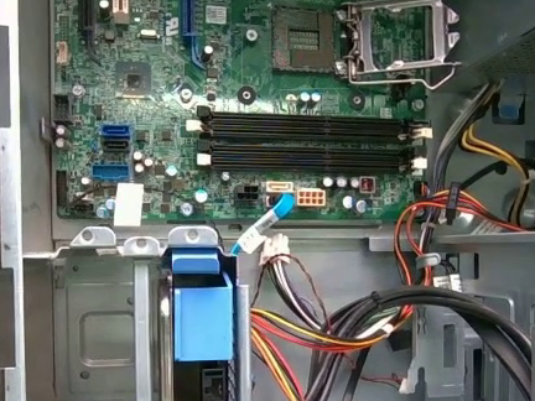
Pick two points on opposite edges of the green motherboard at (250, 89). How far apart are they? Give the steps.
Real span ≈ 24.4 cm
Opposite edges: (55, 89), (424, 89)
Span in pixels = 424 − 55 = 369 px
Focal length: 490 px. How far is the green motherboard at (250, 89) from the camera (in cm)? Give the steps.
Distance = focal length × real span / span in pixels = 490 × 24.4 / 369 = 32.4 cm
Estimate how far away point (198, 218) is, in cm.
31.7
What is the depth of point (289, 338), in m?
0.269
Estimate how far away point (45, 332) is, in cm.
29.4
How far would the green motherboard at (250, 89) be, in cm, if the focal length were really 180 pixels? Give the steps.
Distance = focal length × real span / span in pixels = 180 × 24.4 / 369 = 11.9 cm
